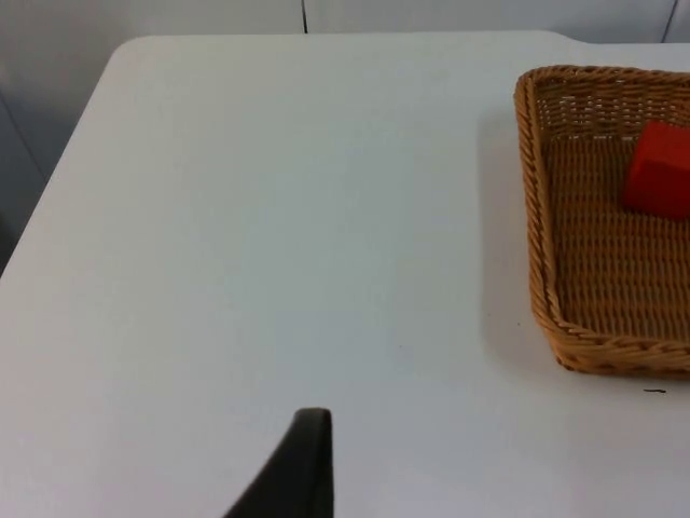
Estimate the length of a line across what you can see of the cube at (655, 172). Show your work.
Actual span ≈ 7.1 cm
Opposite edges: (655, 121), (655, 215)
Span in the image = 215 - 121 = 94 px
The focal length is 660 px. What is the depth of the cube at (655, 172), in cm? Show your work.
Depth = focal length · actual span / span in the image = 660 · 7.1 / 94 = 49.9 cm
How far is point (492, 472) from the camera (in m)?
0.407
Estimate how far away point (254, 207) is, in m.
0.564
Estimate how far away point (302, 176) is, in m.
0.587
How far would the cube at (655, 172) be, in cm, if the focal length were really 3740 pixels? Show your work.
Depth = focal length · actual span / span in the image = 3740 · 7.1 / 94 = 282.5 cm
